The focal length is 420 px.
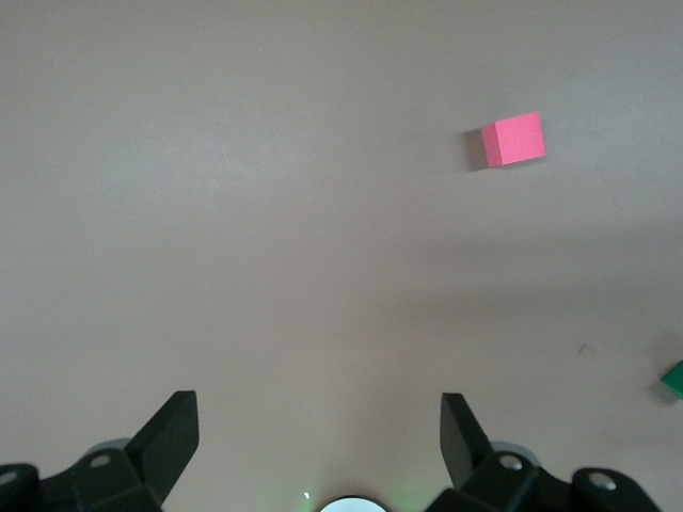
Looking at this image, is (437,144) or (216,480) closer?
(437,144)

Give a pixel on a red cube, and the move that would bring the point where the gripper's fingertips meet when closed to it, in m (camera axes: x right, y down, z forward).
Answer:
[512, 140], offset (0.237, -0.224, 0.390)

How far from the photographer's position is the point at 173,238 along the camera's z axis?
2.125ft

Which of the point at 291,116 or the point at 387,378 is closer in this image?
the point at 291,116

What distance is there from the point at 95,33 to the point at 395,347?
2.146ft

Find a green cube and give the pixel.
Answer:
[672,380]

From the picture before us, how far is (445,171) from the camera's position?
0.62 meters

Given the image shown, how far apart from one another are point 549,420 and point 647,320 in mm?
225

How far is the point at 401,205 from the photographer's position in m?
0.63

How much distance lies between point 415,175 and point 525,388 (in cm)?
39.3

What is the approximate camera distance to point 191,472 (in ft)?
2.35

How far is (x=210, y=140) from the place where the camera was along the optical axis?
622 mm

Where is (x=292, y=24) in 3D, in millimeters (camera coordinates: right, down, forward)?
(-75, -341, 592)

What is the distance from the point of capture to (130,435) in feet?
2.32

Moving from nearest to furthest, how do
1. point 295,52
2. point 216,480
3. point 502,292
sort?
point 295,52, point 502,292, point 216,480

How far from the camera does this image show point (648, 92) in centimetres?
59.8

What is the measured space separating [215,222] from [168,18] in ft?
0.99

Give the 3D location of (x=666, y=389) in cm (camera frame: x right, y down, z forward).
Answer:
(52.7, 21.2, 67.2)

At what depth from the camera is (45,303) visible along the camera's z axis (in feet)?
2.20
